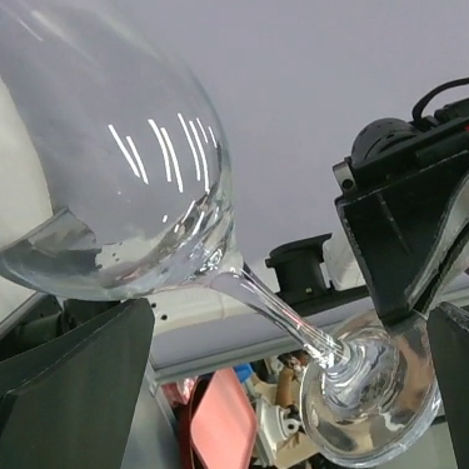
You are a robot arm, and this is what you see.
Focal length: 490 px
With respect to the gripper, is the stem at (240, 285) located on the left or on the right?
Left.
In gripper-forward terms, how far away is the stem at (240, 285) from the tips?
0.011 metres.
